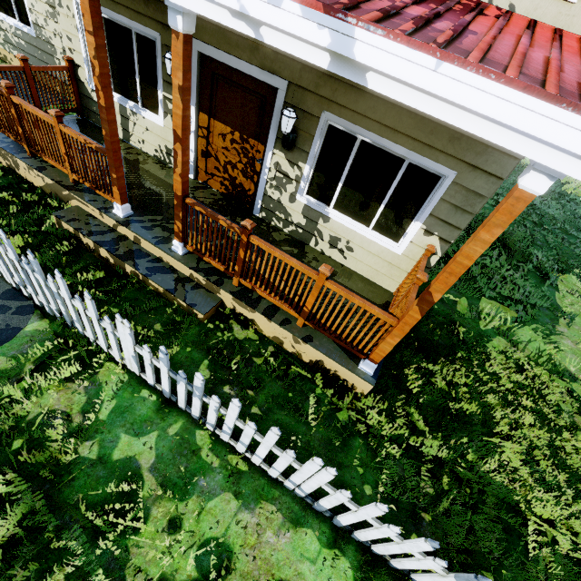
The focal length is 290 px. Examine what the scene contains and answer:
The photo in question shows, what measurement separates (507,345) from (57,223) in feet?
27.0

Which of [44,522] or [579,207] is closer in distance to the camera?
[44,522]

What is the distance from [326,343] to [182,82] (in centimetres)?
337

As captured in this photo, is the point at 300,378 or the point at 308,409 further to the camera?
the point at 300,378

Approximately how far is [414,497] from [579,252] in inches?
445

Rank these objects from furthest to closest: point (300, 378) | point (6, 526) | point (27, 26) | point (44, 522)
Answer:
point (27, 26), point (300, 378), point (44, 522), point (6, 526)

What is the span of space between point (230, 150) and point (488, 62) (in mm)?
4296

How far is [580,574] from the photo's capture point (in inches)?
127

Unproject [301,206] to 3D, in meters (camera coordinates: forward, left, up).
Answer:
(5.08, -0.20, 1.47)

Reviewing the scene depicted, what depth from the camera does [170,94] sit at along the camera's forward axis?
202 inches

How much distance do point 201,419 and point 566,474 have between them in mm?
4844

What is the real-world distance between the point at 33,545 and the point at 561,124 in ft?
15.3

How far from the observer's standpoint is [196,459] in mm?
2992

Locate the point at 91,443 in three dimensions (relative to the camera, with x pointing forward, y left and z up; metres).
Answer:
(2.91, 2.00, -1.53)

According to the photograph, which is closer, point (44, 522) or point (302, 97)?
point (44, 522)

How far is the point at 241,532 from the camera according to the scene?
2727mm

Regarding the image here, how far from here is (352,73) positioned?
2.05 metres

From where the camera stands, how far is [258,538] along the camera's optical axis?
2.72 metres

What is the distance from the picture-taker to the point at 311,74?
12.9ft

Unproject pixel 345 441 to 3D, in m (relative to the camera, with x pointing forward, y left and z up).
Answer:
(3.52, -0.67, -1.83)

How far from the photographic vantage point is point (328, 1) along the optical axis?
2008 millimetres

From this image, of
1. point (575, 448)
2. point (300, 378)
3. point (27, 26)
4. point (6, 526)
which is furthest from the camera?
point (27, 26)

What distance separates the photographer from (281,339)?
4.12m
